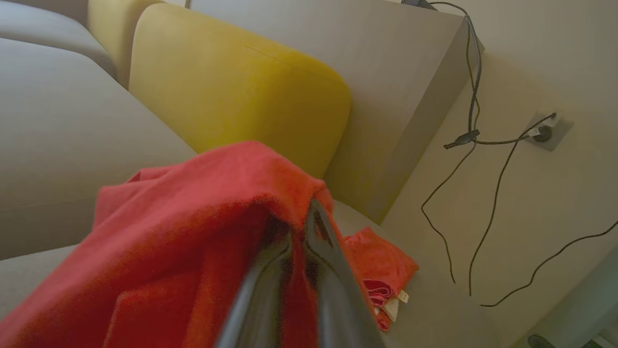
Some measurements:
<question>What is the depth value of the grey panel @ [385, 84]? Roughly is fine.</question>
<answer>Approx. 30 inches</answer>
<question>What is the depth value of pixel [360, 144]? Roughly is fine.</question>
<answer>Approx. 32 inches</answer>
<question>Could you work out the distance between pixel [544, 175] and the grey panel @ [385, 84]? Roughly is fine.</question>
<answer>Approx. 19 inches</answer>
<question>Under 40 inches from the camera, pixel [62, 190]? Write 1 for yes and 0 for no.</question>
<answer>1</answer>
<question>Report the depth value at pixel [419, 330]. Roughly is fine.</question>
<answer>Approx. 16 inches</answer>
